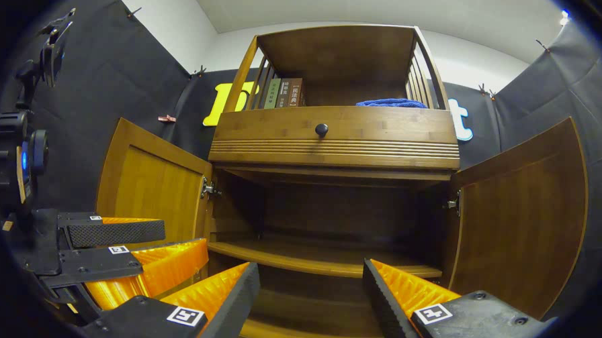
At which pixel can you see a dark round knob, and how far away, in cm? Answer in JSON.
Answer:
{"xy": [322, 130], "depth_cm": 40.5}

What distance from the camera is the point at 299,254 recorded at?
1.741 feet

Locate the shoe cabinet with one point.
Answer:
(334, 188)

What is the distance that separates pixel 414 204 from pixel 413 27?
0.689 metres

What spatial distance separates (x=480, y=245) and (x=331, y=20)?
86.66 inches

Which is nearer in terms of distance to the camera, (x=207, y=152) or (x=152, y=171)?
(x=152, y=171)

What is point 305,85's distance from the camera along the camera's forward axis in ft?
2.883

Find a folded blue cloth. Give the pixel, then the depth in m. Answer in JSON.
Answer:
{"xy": [390, 102], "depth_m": 0.485}

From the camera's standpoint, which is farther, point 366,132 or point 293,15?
point 293,15

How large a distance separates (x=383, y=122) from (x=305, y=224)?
484 millimetres

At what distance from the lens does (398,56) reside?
62.6cm

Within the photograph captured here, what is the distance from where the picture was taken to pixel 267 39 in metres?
0.634

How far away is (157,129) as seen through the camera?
2.918ft

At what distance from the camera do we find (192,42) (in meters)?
1.361

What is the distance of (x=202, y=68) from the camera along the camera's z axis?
112.3cm

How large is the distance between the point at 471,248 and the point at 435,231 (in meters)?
0.180

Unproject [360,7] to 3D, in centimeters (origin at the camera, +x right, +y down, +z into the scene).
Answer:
(51.1, -163.6, 133.6)

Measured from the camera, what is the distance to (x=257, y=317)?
1.991 ft

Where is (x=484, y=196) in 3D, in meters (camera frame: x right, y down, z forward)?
(0.278, 0.050, 0.236)
